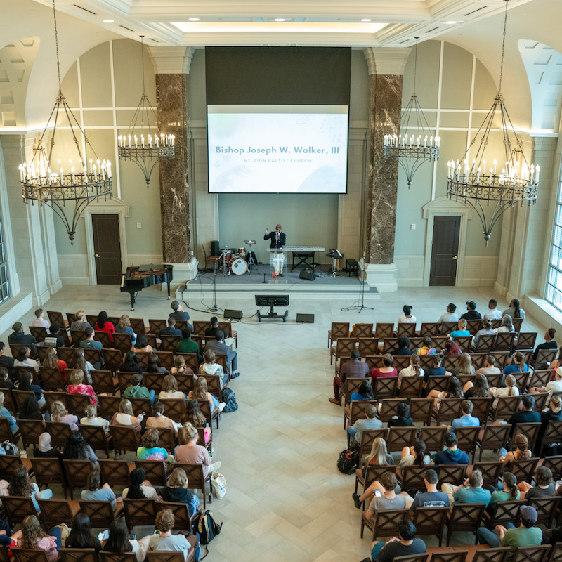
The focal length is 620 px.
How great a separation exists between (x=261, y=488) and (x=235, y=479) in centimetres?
45

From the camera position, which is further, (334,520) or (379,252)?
(379,252)

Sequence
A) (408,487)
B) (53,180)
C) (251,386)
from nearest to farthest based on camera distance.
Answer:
(408,487)
(53,180)
(251,386)

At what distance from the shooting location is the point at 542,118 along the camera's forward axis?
1576 cm

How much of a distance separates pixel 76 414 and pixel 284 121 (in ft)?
35.7

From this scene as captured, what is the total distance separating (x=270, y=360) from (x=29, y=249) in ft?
26.0

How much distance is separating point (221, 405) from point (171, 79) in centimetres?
1031

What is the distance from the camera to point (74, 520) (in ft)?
20.9

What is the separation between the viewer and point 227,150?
59.4 feet

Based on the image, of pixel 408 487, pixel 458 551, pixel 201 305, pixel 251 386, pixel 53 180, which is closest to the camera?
pixel 458 551

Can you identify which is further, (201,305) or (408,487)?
(201,305)

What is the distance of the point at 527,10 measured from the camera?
11.5 metres

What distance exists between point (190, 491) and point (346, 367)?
11.9 feet

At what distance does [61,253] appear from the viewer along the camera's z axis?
18969mm

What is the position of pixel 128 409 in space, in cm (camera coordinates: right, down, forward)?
(-219, 185, 897)

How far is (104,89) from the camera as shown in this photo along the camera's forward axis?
17906mm

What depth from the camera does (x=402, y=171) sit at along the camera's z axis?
1836cm

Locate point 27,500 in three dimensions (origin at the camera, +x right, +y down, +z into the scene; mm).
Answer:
(-2963, 2561, 7262)

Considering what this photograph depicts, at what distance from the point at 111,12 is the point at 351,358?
7.35 meters

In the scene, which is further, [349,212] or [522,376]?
[349,212]

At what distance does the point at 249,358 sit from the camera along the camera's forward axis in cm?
1360

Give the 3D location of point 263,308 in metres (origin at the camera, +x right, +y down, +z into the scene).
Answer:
(-0.47, 0.73, 16.86)

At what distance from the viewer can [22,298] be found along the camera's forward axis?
16562mm
